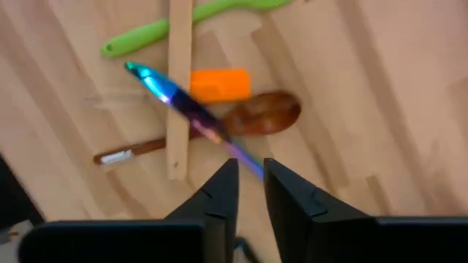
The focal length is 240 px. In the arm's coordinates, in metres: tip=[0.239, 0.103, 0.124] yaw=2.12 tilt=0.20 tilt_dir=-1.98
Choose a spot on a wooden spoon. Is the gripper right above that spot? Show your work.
Wooden spoon: at (259, 117)
Spot straight below the gripper: (258, 124)
Error right in the image ≈ 0.002 m
Error up in the image ≈ 0.007 m
Image right, in the arm's axes = (cos(yaw), sin(yaw)) = (cos(2.12), sin(2.12)) = (-0.522, 0.853)
Image up, in the arm's axes = (-sin(yaw), cos(yaw)) = (-0.853, -0.522)
Move = error right × image right + error up × image up = 0.002 × (-0.522, 0.853) + 0.007 × (-0.853, -0.522) = (-0.007, -0.002) m
New position = tip + move = (0.239, 0.103) + (-0.007, -0.002) = (0.232, 0.101) m
Distance to move = √((-0.007)² + (-0.002)²) = 0.007 m
Lined up (within 0.02 m)? 0.007 < 0.02, so yes
